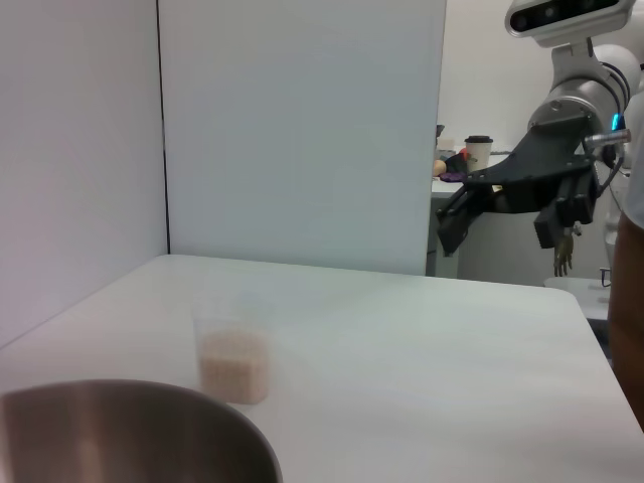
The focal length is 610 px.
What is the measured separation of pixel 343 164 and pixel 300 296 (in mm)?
200

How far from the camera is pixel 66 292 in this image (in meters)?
0.707

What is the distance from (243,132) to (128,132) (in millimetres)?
156

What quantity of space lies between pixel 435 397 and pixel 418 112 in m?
0.407

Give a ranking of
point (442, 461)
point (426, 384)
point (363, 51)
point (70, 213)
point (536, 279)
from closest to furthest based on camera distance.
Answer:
point (442, 461) → point (426, 384) → point (70, 213) → point (363, 51) → point (536, 279)

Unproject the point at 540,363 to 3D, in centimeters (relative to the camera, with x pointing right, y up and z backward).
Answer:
(22.0, -11.7, -60.3)

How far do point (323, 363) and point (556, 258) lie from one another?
2.098 meters

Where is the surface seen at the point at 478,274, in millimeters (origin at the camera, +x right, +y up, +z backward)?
(710, -131, -2674)

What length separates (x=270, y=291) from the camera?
2.586 feet

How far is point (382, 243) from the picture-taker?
865mm

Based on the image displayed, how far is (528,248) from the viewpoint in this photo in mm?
2576

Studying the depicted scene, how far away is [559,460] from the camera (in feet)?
1.488

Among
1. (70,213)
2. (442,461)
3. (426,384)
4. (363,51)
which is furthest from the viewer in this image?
(363,51)

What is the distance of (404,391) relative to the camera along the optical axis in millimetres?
544

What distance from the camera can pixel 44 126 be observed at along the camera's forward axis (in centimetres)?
63.4

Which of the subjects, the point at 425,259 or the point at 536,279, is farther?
the point at 536,279

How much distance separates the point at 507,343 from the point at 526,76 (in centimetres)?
193.5

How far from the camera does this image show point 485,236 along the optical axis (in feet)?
8.554

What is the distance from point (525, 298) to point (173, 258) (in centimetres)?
49.9

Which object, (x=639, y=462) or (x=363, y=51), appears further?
(x=363, y=51)

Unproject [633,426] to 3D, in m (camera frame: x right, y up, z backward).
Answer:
(0.257, -0.147, -0.499)

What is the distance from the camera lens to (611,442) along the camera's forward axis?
1.563 ft

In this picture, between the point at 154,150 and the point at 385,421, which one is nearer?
the point at 385,421
